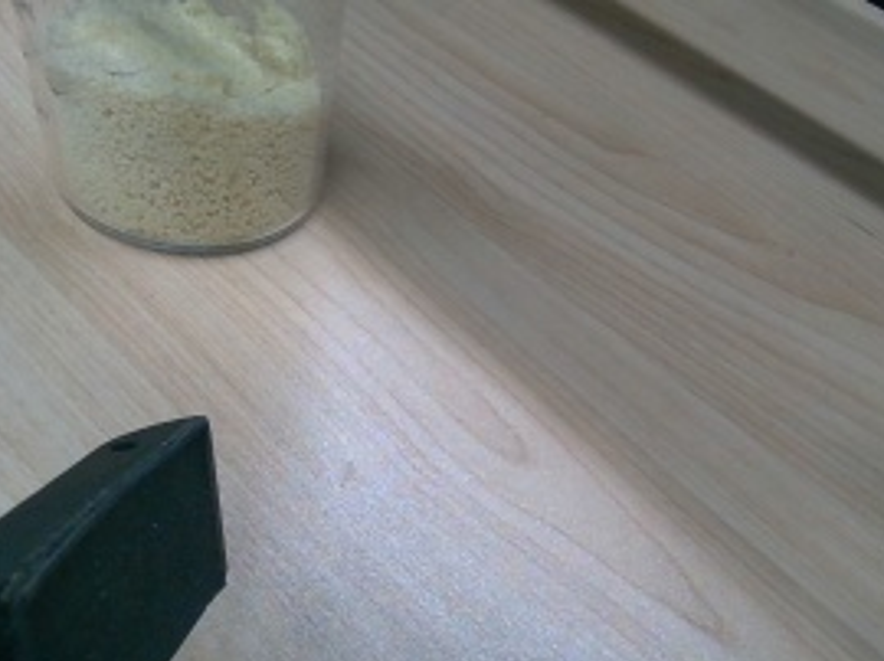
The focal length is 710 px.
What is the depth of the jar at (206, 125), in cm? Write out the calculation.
Real size ~ 5.4 cm
Edges: (44, 125), (325, 125)
Apparent size = 325 - 44 = 281 px
Distance = focal length * real size / apparent size = 710 * 5.4 / 281 = 13.6 cm
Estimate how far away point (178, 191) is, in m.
0.14
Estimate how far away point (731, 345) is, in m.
0.18
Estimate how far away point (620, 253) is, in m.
0.20
